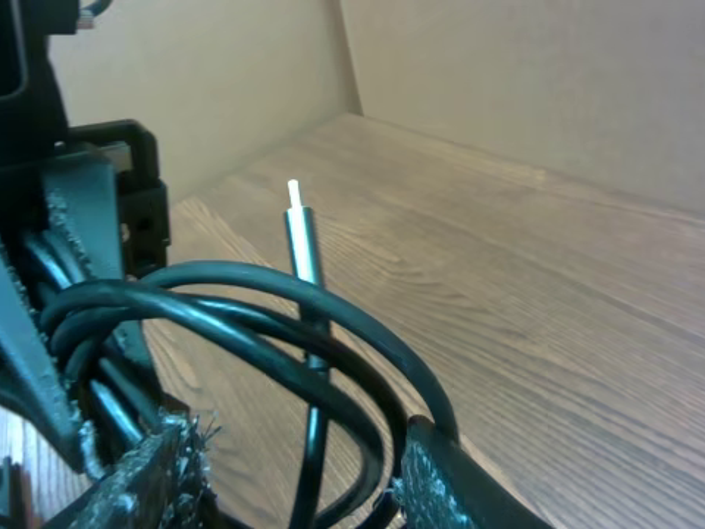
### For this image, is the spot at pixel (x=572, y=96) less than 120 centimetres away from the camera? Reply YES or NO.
YES

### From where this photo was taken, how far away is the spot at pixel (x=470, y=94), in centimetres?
73 centimetres

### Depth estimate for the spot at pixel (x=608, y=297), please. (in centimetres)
49 centimetres

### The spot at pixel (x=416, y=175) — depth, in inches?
30 inches

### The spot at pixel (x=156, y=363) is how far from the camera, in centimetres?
56 centimetres

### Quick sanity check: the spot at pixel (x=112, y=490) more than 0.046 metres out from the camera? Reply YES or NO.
YES

